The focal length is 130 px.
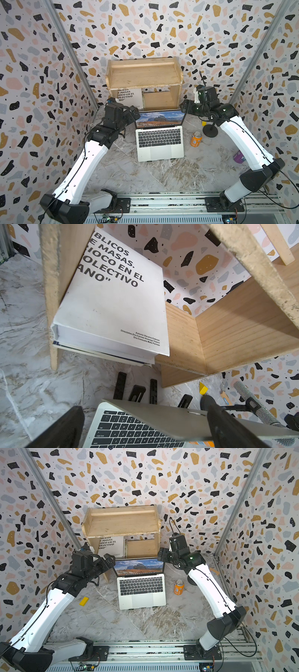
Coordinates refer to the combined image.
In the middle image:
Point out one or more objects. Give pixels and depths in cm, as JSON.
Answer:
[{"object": "white book", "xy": [113, 301], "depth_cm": 18.1}]

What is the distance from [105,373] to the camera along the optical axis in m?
0.410

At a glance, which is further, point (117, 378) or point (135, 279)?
point (117, 378)

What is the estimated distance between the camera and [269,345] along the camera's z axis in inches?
10.24

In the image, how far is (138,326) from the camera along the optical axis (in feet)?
0.611

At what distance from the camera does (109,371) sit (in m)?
0.422

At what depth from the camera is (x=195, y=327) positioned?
43.0 cm

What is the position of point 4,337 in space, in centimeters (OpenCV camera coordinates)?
(-37.3, 0.3, 31.6)

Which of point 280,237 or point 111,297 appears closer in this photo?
point 111,297

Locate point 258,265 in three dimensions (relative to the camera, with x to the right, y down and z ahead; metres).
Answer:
(0.092, -0.055, 0.110)

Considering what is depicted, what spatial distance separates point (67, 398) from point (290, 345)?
1.675 feet

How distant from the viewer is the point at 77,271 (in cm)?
17.4

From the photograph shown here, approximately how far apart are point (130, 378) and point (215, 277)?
443mm

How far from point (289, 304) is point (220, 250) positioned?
1.044 feet

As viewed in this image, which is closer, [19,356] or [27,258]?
[19,356]

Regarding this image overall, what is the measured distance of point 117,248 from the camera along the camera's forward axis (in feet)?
0.817

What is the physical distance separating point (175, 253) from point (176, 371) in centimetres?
36.8
